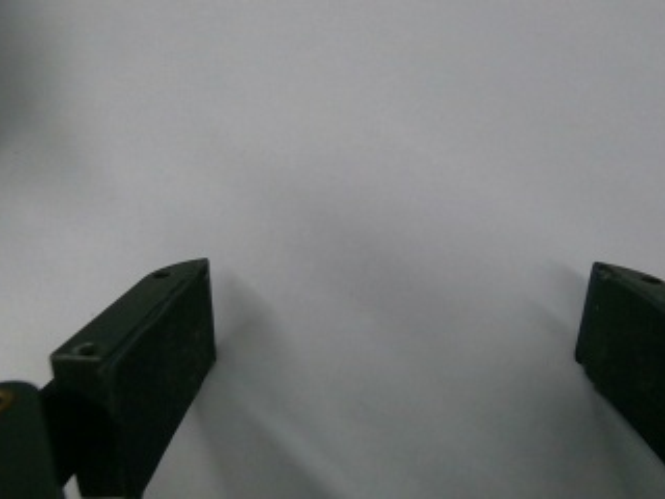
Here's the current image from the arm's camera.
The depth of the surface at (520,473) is 8.8 centimeters.
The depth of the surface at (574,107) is 13.3 centimeters.
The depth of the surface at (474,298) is 10.5 centimeters.
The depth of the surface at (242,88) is 14.1 centimeters.
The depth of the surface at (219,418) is 9.5 centimeters.
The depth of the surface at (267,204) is 12.0 centimeters.
